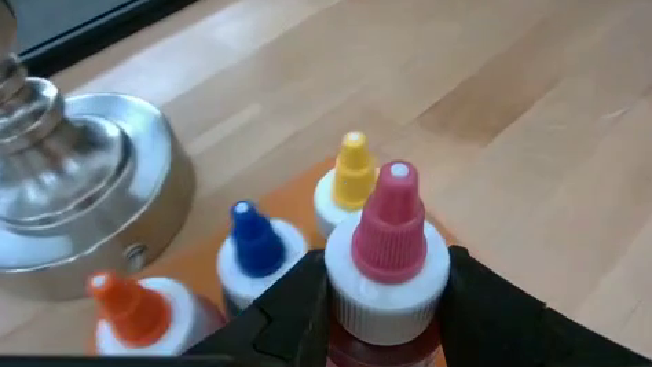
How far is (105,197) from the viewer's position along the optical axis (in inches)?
9.05

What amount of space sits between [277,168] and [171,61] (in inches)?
5.70

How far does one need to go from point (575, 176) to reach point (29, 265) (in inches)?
11.83

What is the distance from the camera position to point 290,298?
7.7cm

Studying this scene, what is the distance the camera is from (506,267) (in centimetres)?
23.3

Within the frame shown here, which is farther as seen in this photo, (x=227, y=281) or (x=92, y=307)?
(x=92, y=307)

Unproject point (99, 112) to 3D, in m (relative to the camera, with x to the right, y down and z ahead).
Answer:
(-0.137, -0.043, 0.271)

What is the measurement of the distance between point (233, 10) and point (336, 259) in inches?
13.94

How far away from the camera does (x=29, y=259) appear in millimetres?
210

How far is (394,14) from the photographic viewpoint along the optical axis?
0.382 metres

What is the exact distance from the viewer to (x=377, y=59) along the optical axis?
1.132ft

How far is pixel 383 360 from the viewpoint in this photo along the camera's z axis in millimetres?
96

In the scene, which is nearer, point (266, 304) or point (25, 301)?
point (266, 304)

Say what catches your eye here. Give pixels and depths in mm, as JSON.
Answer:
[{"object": "orange-tipped bottle", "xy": [129, 307], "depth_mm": 108}, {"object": "blue-tipped bottle", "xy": [251, 239], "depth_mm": 119}, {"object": "yellow-tipped bottle", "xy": [350, 183], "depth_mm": 132}]

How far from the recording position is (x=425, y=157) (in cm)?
28.2

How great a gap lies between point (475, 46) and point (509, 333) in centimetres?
32.7

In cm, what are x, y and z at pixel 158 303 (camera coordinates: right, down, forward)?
(-4.3, 3.1, 11.4)

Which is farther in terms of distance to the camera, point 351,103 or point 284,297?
point 351,103
